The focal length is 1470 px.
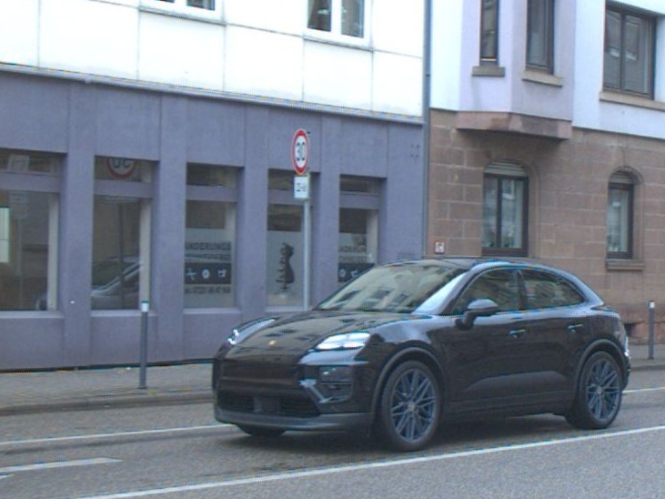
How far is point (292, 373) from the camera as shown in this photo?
12359 millimetres

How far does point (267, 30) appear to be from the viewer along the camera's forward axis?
2230cm

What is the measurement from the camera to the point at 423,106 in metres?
24.8

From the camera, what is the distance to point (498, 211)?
27035mm

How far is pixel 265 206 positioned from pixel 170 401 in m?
4.93

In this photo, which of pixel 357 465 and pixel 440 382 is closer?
pixel 357 465

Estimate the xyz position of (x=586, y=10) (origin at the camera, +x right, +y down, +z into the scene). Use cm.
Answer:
(492, -441, 2830)

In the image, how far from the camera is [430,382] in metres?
12.5

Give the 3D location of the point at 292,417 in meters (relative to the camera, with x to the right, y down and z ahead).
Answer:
(-0.33, 1.33, 12.28)

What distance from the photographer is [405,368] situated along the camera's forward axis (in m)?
12.2

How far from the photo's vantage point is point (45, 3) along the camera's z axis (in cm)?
1948

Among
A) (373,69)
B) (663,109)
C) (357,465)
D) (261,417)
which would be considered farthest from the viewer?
(663,109)

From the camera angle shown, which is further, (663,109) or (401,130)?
(663,109)

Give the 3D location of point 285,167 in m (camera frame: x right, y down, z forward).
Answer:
(-0.72, -1.21, 22.66)

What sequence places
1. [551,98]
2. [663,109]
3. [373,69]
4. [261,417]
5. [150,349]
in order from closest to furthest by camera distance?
[261,417] < [150,349] < [373,69] < [551,98] < [663,109]

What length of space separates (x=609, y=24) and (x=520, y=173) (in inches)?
307

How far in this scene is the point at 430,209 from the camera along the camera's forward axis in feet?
82.4

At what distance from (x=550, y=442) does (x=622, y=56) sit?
17981 mm

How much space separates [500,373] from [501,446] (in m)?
0.62

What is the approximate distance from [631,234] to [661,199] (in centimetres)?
109

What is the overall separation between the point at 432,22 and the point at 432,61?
64 centimetres

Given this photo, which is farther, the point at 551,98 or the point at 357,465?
the point at 551,98

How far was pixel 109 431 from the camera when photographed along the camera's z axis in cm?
1426
